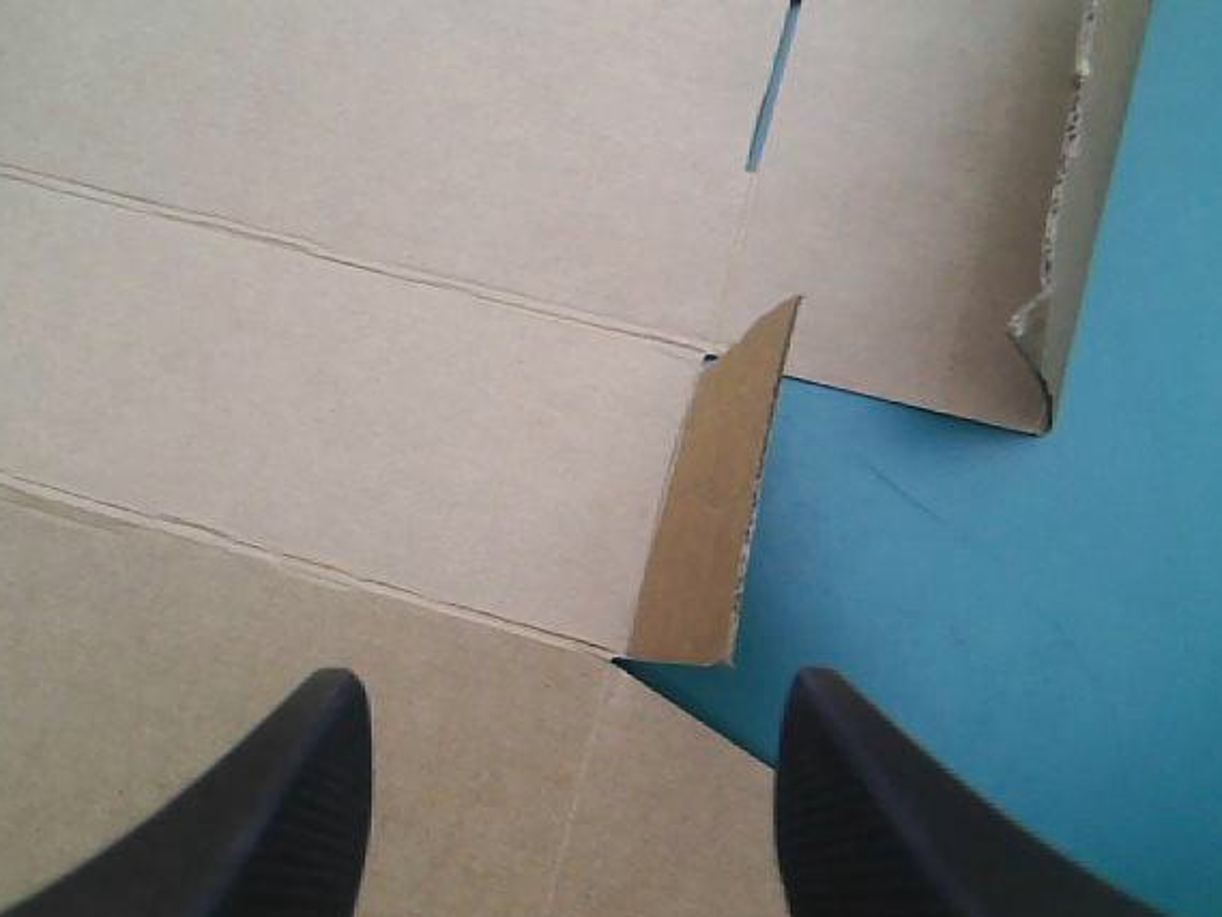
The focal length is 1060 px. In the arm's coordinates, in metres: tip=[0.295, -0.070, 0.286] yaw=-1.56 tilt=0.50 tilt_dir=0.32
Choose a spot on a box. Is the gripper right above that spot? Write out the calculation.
Box: pixel (303, 387)
Going straight down, the gripper lands at: (657, 656)
Gap right in the image ≈ -0.120 m
Gap up in the image ≈ 0.081 m
Image right, in the arm's axes = (cos(yaw), sin(yaw)) = (cos(-1.56), sin(-1.56)) = (0.011, -1.000)
Image up, in the arm's axes = (-sin(yaw), cos(yaw)) = (1.000, 0.011)
Move = gap right · image right + gap up · image up = -0.120 · (0.011, -1.000) + 0.081 · (1.000, 0.011) = (0.080, 0.121) m
Target = tip + move = (0.295, -0.070) + (0.080, 0.121) = (0.375, 0.051) m
Length of the move = √(0.080² + 0.121²) = 0.145 m
Lined up (within 0.02 m)? 0.145 ≥ 0.02, so no
